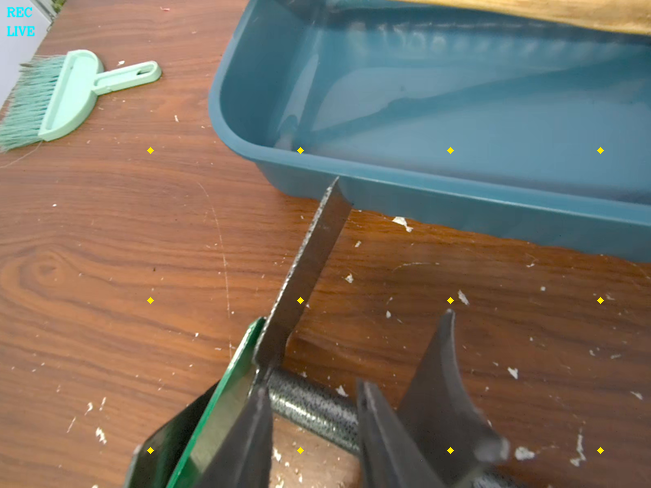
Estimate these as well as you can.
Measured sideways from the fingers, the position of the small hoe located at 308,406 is 0.5 cm left.
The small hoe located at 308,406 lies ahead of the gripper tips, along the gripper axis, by 3.2 cm.
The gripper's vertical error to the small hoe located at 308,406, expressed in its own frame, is 4.7 cm down.
